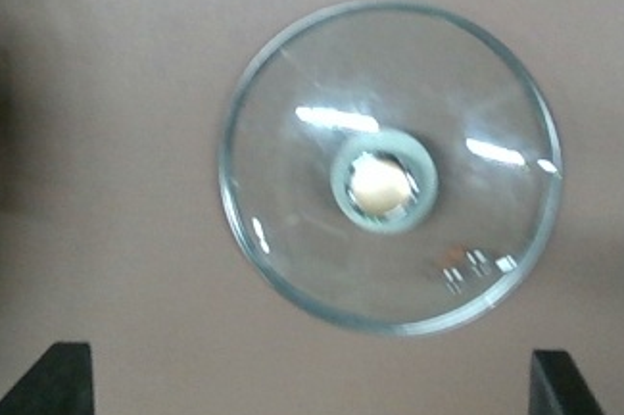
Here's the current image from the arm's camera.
Is the lid seen at column 298, row 102's width under 40 cm? Format: JSON Answer: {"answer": true}
Please tell me the depth of the lid seen at column 298, row 102 as seen from the camera. Give it in centimetres. Format: JSON Answer: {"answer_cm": 53.8}
